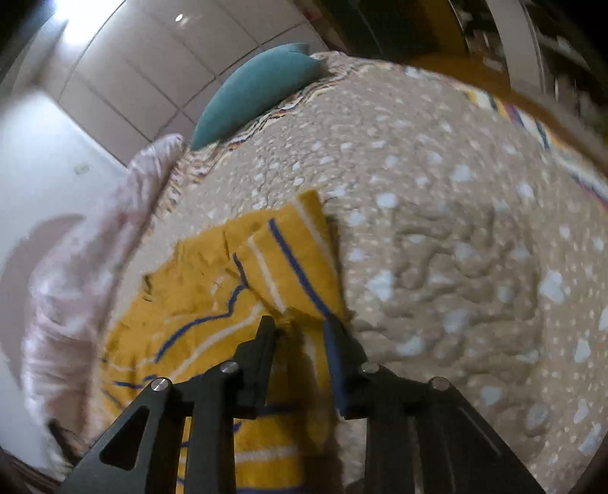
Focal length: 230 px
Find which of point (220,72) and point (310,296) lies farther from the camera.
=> point (220,72)
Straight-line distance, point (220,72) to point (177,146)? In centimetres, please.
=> 89.9 centimeters
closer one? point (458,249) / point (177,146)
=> point (458,249)
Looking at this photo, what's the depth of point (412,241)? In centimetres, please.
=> 12.5 centimeters
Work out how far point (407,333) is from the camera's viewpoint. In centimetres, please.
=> 10.3 centimeters
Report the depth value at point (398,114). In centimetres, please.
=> 19.0 centimeters
